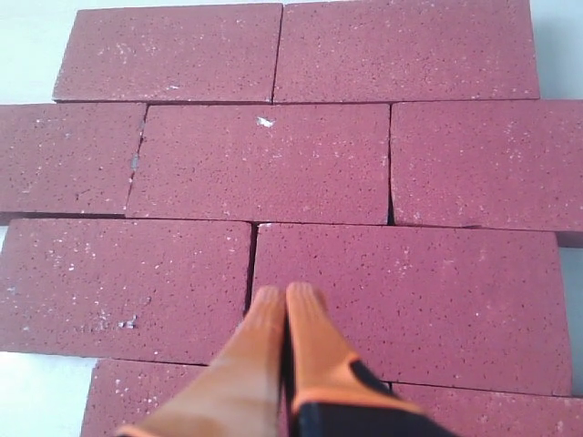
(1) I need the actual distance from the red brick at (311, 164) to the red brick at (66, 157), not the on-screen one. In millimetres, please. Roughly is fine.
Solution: 246 millimeters
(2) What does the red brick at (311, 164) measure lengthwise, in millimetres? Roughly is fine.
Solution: 234 millimeters
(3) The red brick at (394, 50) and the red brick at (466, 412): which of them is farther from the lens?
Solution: the red brick at (394, 50)
